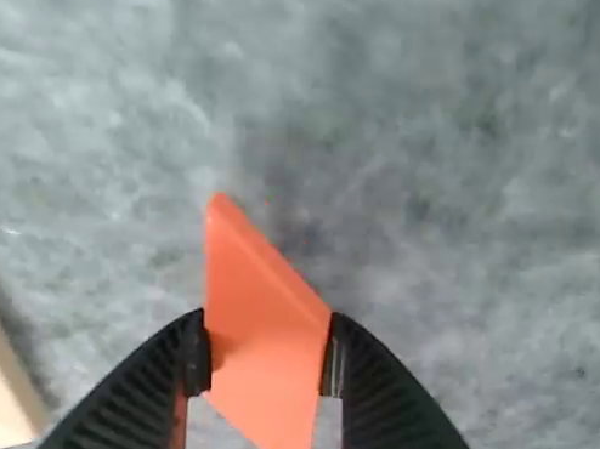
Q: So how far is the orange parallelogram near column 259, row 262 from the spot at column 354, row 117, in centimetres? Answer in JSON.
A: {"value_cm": 4}
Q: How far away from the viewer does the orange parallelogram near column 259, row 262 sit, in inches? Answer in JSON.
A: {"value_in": 4}
